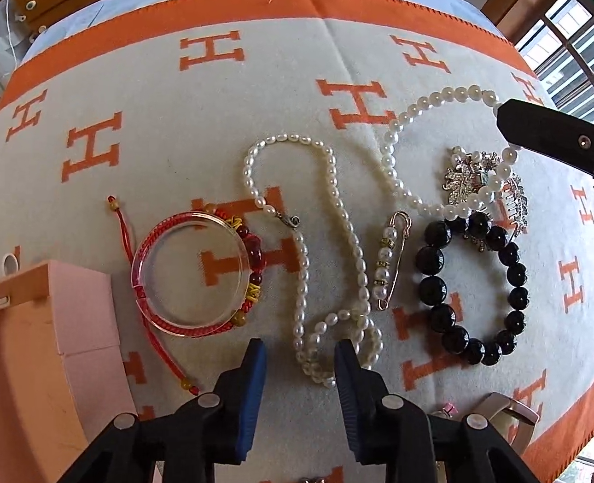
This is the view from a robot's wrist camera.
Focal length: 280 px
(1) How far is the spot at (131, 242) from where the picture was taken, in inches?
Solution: 5.1
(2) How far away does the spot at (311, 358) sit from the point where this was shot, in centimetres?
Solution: 12.4
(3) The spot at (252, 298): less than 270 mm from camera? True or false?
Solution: True.
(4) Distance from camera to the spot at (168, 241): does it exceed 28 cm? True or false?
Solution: False.
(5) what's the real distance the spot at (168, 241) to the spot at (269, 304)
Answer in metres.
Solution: 0.060
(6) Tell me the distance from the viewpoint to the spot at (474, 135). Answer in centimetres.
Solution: 17.6
